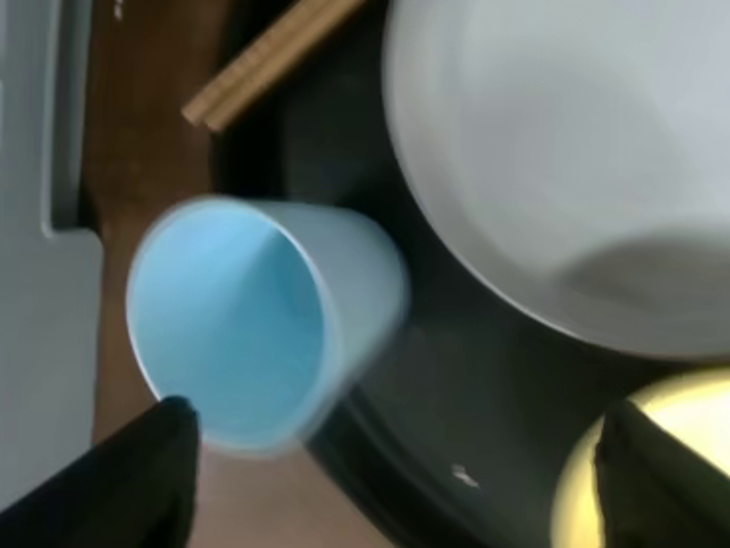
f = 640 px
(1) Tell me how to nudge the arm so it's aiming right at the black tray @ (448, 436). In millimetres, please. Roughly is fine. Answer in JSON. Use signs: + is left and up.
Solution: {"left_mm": -22, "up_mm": -128}
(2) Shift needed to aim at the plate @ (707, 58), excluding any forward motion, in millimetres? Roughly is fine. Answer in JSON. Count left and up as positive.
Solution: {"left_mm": -104, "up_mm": 25}
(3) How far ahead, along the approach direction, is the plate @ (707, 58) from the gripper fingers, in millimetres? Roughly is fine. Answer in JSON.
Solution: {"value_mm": 141}
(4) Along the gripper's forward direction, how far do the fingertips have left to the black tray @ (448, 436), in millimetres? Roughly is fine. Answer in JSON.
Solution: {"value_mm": 127}
